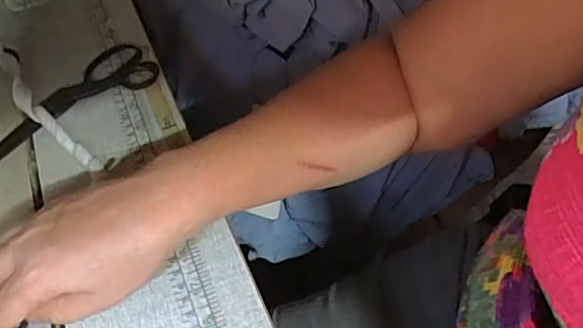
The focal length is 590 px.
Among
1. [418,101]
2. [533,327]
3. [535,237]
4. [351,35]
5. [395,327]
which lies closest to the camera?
[535,237]

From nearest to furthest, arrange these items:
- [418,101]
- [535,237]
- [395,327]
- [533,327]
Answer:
[535,237]
[533,327]
[418,101]
[395,327]

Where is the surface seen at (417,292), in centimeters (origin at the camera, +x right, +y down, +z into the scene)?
(10.6, 10.8, 50.1)

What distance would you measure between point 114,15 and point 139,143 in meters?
0.175

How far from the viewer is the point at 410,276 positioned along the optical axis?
514mm

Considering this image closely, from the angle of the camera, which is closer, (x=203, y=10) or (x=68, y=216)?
(x=68, y=216)

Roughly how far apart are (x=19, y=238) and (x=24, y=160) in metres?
0.142

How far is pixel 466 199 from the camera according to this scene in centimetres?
71.3

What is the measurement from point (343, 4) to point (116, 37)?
0.214 m

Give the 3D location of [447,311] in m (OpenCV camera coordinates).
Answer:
(0.127, 0.120, 0.485)

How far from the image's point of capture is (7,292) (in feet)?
0.975

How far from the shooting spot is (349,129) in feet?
1.217

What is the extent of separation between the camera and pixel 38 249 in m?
0.297

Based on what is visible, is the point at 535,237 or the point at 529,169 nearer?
the point at 535,237

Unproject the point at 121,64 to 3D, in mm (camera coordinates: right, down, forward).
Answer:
(-144, -85, 490)

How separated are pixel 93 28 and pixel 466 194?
0.466 metres

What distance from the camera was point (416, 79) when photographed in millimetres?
372

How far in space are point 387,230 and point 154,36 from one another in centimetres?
34.4

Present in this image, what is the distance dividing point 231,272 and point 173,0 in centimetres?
36.8

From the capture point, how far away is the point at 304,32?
0.578m

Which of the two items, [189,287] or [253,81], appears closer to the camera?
[189,287]

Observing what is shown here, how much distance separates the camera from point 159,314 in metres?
0.342

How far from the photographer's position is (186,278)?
1.169 feet
